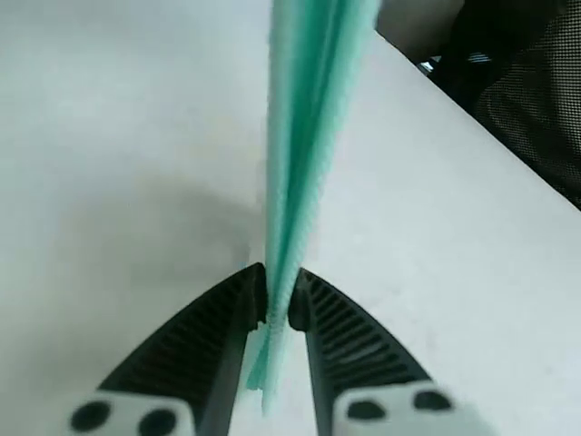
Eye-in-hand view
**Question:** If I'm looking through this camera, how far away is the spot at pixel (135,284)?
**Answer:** 21.3 centimeters

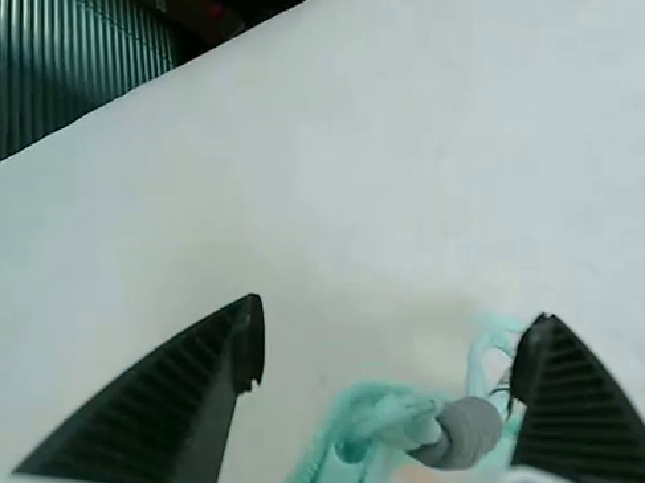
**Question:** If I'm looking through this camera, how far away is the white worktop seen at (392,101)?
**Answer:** 36.6 centimeters

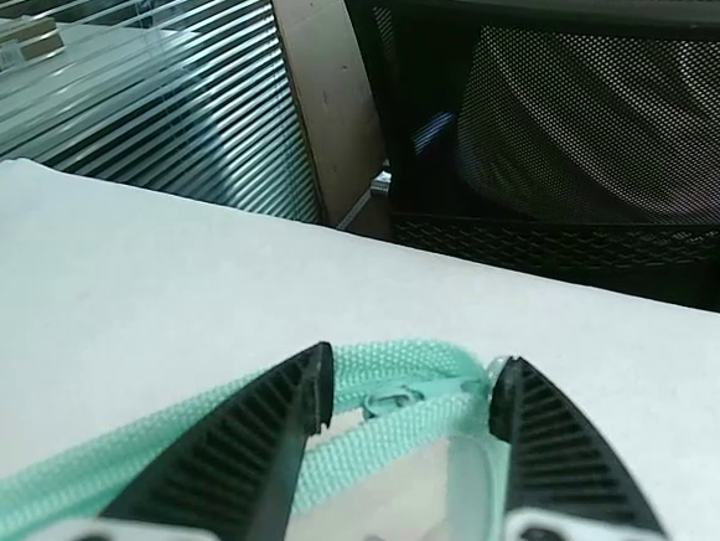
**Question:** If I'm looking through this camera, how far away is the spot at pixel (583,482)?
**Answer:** 8.9 centimeters

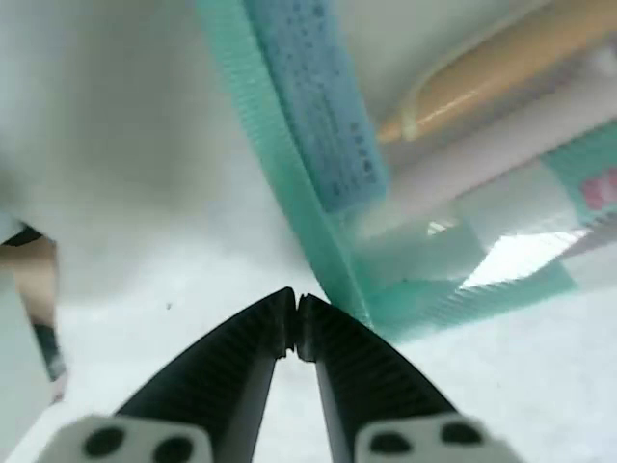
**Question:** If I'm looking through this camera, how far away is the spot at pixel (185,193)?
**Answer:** 14.6 centimeters

